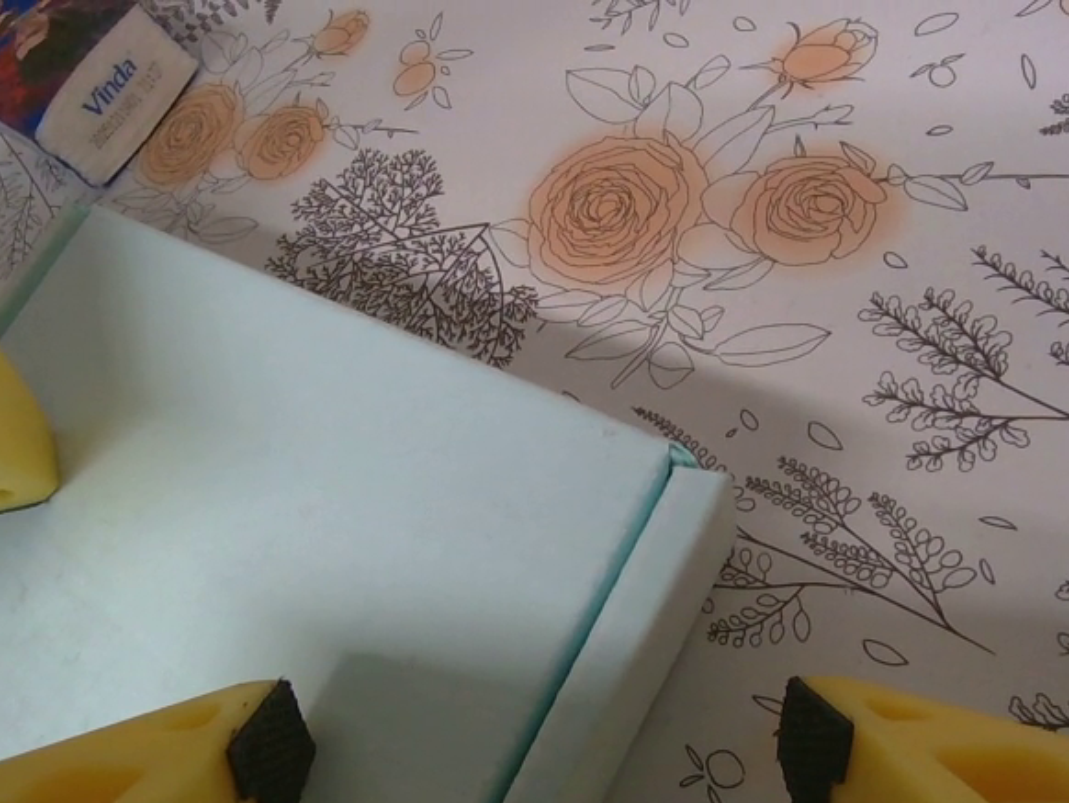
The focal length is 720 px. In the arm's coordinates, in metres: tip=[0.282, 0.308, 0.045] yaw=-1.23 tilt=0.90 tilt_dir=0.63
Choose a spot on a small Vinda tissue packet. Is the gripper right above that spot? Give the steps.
Small Vinda tissue packet: pixel (70, 65)
Where the gripper would land: (543, 714)
Gap right in the picture ≈ -0.140 m
Gap up in the picture ≈ 0.180 m
Picture right, in the arm's axes = (cos(yaw), sin(yaw)) = (cos(-1.23), sin(-1.23)) = (0.334, -0.942)
Picture up, in the arm's axes = (-sin(yaw), cos(yaw)) = (0.942, 0.334)
Move = gap right × picture right + gap up × picture up = -0.140 × (0.334, -0.942) + 0.180 × (0.942, 0.334) = (0.123, 0.192) m
Target = tip + move = (0.282, 0.308) + (0.123, 0.192) = (0.405, 0.500) m
Distance to move = √(0.123² + 0.192²) = 0.228 m
Lined up (within 0.02 m)? 0.228 ≥ 0.02, so no
